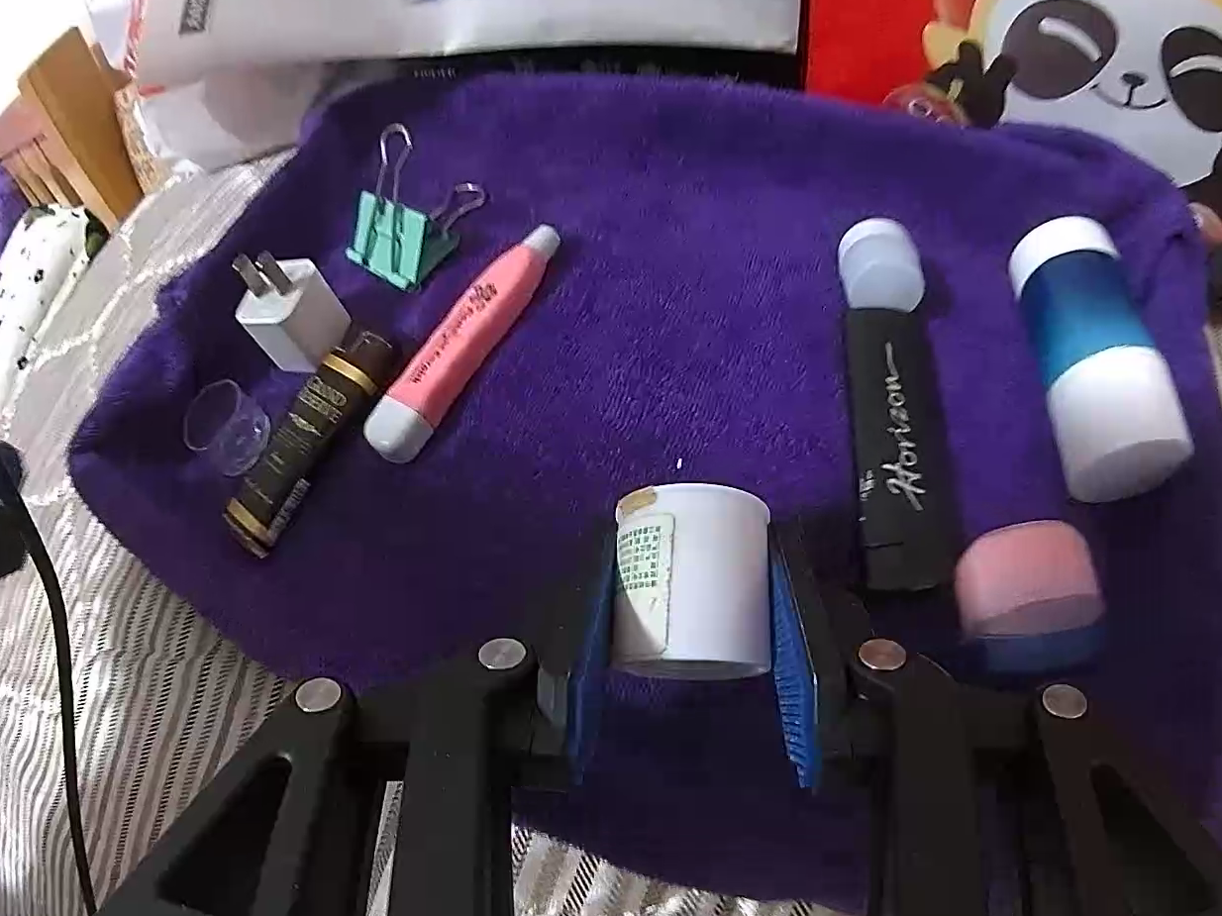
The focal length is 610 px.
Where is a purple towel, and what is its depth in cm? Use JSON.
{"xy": [676, 347], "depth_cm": 17.2}
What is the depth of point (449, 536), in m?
0.144
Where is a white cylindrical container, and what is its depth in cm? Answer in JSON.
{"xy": [692, 615], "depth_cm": 9.4}
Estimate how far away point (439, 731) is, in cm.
6.1
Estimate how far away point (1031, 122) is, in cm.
17.1
